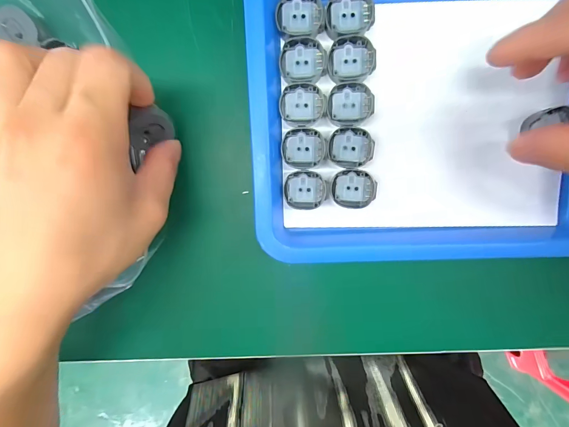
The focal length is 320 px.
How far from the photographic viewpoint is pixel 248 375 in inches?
10.36

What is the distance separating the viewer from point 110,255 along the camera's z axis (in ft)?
0.512

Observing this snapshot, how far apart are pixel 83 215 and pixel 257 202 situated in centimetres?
8.9

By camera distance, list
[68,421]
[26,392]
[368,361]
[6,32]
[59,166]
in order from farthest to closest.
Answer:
[68,421]
[368,361]
[6,32]
[26,392]
[59,166]

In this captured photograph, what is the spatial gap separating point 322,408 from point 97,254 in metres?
0.198

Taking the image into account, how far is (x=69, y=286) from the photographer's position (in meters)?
0.147

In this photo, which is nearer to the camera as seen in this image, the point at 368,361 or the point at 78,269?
the point at 78,269

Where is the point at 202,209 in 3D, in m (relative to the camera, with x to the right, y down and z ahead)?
(-0.063, -0.003, 0.250)

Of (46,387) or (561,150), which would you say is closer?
(561,150)

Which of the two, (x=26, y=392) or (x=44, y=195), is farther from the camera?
(x=26, y=392)

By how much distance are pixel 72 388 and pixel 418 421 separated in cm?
120.1

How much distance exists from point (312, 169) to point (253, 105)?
0.174 ft

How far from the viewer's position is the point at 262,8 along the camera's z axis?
0.184m

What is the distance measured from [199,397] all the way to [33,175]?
0.192 metres

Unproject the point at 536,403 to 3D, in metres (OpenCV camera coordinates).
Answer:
(0.799, 0.603, 0.974)

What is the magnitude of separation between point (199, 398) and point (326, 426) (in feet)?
0.319

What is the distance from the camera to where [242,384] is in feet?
0.839

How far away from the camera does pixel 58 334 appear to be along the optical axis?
6.26 inches

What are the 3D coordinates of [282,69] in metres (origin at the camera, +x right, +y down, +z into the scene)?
(-0.001, -0.089, 0.201)

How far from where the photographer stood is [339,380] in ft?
0.868

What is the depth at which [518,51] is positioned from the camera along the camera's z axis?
142mm

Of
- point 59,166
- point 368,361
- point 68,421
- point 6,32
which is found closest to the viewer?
point 59,166

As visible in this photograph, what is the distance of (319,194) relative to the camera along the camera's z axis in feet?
0.688
